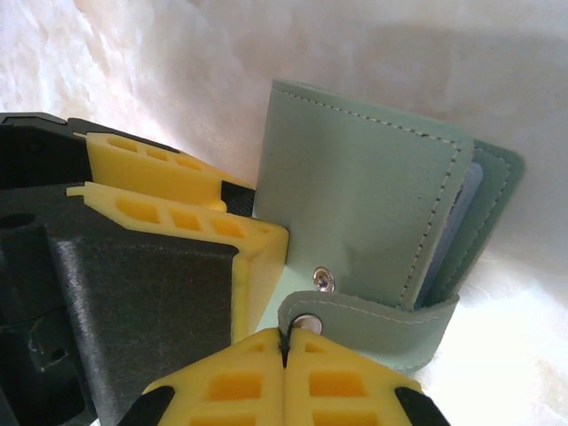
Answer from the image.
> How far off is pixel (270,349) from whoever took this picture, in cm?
I'd estimate 7.9 cm.
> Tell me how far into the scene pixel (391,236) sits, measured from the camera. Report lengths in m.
Around 0.088 m.
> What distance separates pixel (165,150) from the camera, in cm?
Approximately 13.4 cm.
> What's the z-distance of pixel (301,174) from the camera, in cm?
Roughly 10.9 cm from the viewpoint.
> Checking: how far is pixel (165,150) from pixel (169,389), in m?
Estimated: 0.094 m.
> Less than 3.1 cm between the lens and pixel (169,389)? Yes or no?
no
